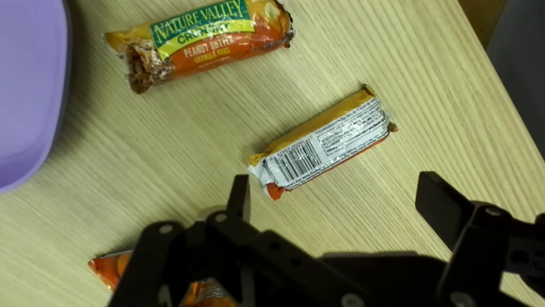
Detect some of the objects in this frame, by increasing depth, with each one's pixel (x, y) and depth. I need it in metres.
- orange snack bag: [212, 36]; 0.210 m
- purple plastic bowl: [35, 36]; 0.220 m
- orange snack bag: [358, 123]; 0.243 m

